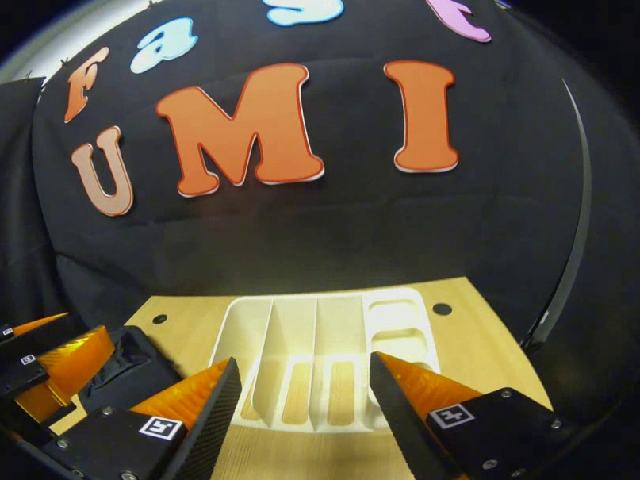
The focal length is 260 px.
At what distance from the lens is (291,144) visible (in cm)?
50.0

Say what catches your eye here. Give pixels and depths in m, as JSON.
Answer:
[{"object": "schoolbag", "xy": [132, 378], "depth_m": 0.348}, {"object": "cutlery tray", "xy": [291, 343], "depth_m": 0.481}]

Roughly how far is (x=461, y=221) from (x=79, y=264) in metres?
1.366

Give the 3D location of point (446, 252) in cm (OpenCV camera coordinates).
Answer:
(34.5, 3.4, 62.8)

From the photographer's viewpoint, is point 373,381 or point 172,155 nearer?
point 373,381

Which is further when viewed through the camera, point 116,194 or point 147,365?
point 116,194

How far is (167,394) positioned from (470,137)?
67.2cm

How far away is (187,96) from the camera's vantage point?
1.428ft

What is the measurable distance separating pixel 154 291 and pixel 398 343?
825 mm

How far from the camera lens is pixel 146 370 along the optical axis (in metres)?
0.378

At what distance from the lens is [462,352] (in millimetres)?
417

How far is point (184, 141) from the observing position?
0.492m

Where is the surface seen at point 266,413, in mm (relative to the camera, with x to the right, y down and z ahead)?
(-83, 336, 332)

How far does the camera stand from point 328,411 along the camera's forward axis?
34.6cm

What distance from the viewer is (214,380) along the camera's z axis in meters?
0.104

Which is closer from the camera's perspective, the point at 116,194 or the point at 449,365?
the point at 449,365

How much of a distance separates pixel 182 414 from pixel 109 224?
83.6 cm

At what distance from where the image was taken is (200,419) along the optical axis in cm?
6.8
